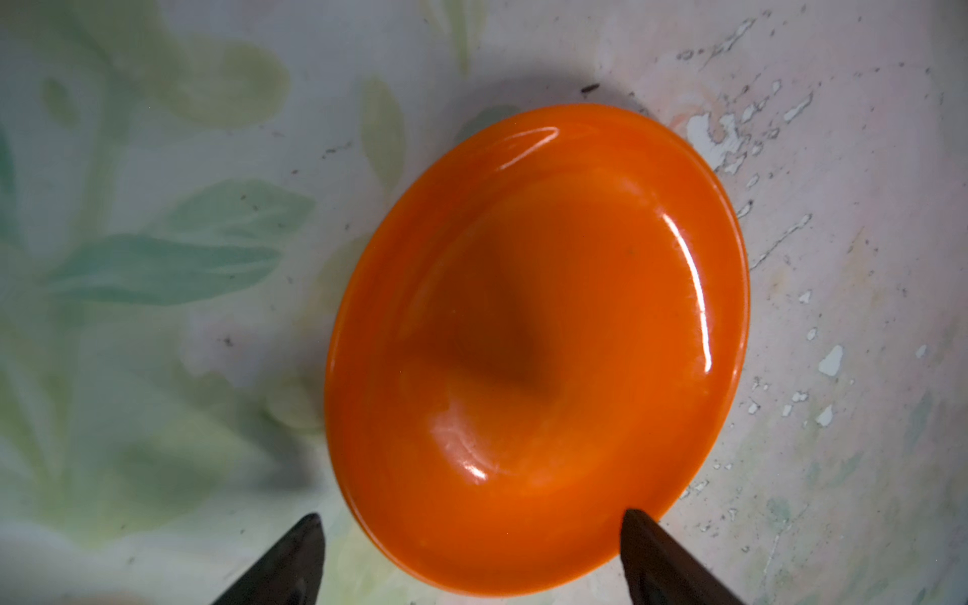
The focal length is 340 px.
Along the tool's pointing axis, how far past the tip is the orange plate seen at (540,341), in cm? 3.8 cm
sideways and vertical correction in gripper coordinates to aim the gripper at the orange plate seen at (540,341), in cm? 2.4 cm to the right, 3.4 cm up
